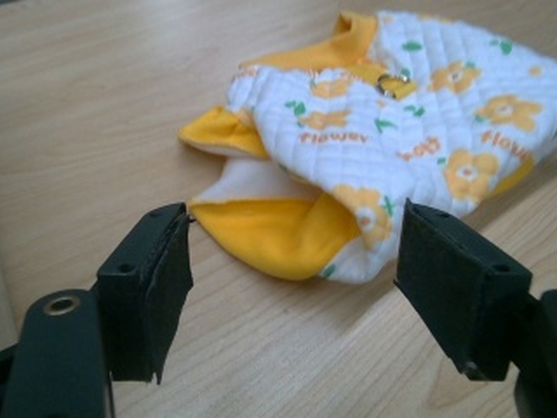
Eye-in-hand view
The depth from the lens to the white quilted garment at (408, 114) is 8 in.
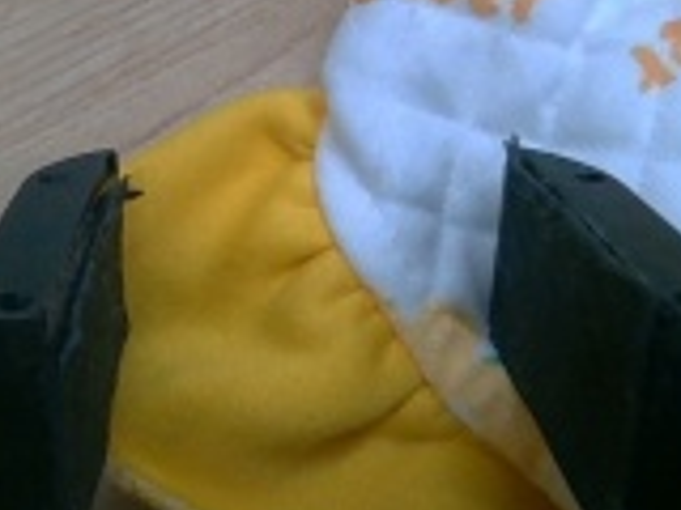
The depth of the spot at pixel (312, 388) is 4 in.
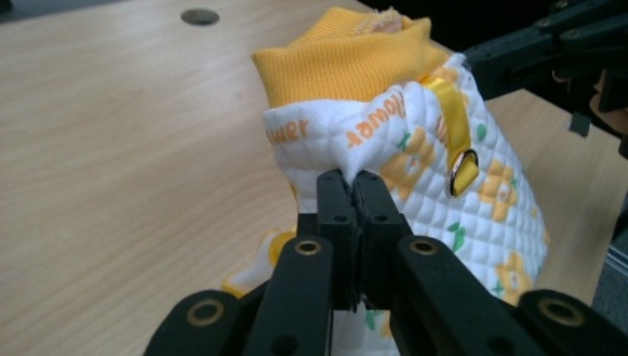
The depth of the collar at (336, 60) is 5 in.
